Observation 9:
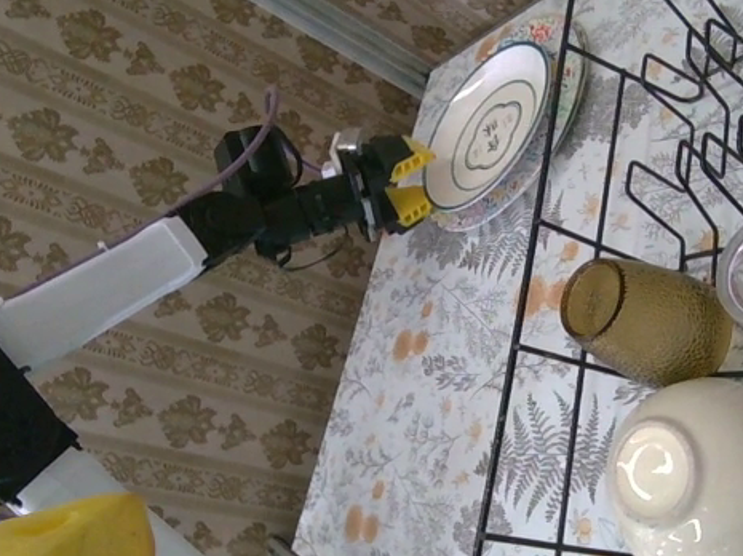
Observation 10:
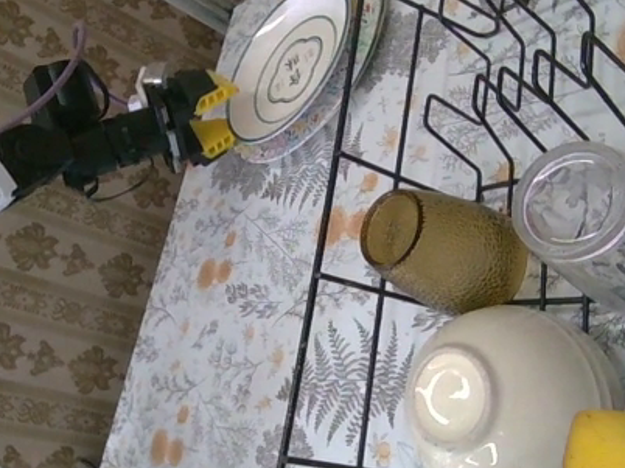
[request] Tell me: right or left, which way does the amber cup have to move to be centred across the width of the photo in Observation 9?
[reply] left
